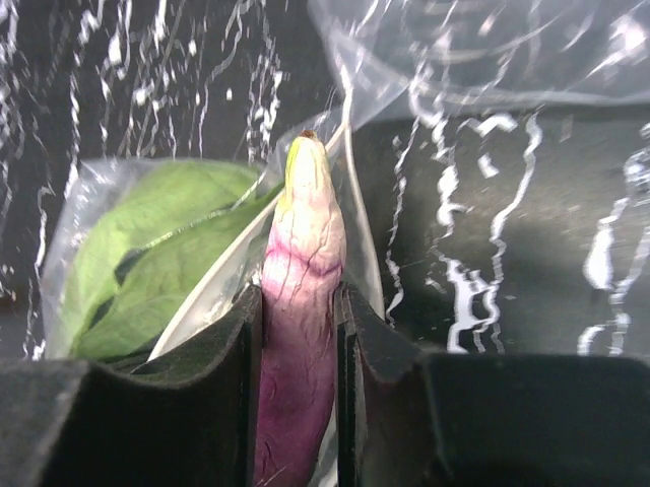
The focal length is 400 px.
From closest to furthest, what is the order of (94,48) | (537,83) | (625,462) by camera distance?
(625,462) < (537,83) < (94,48)

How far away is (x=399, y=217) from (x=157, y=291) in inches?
5.33

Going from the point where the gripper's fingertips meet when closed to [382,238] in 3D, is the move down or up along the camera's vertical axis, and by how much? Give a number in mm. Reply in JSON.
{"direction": "up", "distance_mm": 21}

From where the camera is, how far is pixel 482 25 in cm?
19.2

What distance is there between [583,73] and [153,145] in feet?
0.86

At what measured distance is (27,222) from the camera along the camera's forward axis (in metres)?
0.35

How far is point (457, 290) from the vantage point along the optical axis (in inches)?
7.79

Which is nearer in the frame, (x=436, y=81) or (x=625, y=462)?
(x=625, y=462)

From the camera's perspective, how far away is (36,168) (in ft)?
1.15

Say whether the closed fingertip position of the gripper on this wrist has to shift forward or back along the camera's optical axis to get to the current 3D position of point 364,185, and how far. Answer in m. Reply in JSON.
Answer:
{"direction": "forward", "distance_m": 0.069}

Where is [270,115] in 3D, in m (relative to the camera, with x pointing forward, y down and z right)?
(0.244, -0.081, -0.034)

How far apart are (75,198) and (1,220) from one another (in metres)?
0.11

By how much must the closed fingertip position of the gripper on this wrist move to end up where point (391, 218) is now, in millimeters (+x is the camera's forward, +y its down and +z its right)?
(63, -32, 43)

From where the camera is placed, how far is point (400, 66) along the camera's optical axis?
209 mm

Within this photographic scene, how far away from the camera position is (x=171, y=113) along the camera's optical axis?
27.9 centimetres

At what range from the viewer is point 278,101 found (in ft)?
0.79

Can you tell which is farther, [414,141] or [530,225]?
[414,141]

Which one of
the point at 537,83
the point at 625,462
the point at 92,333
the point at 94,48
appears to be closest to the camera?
the point at 625,462

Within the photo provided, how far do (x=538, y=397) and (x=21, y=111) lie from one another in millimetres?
458

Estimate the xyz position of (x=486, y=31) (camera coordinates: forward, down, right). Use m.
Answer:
(0.191, -0.104, 0.078)

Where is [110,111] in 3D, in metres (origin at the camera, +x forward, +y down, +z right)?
(0.307, -0.106, -0.167)

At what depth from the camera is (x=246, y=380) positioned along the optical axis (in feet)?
0.36

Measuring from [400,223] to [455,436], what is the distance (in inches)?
6.87

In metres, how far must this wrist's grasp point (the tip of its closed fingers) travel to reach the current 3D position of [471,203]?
0.10

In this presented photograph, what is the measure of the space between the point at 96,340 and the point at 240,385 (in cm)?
16.8

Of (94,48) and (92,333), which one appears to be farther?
(94,48)

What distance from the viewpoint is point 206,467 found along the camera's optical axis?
0.239ft
